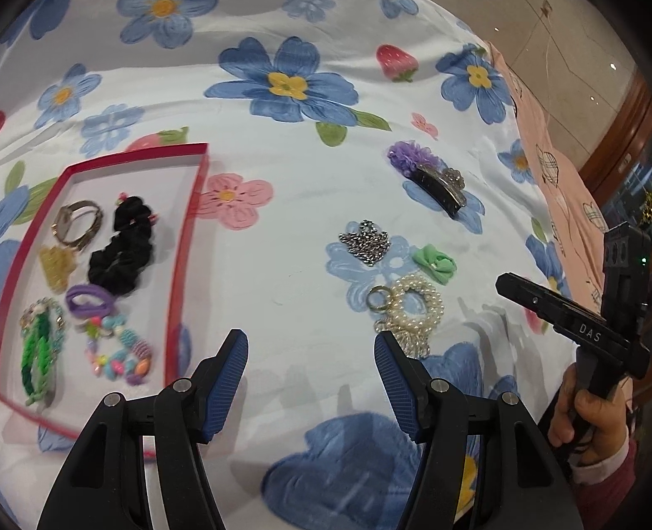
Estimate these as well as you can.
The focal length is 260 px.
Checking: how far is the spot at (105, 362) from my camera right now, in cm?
The depth is 12.2 cm.
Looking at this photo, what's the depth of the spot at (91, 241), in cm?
17.0 cm from the camera.
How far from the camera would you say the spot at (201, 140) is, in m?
Approximately 0.260 m.
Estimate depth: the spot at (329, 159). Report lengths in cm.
Roughly 30.7 cm from the viewpoint.
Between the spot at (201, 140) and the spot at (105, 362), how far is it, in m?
It comes to 0.261 m.
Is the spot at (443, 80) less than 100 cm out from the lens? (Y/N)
Y
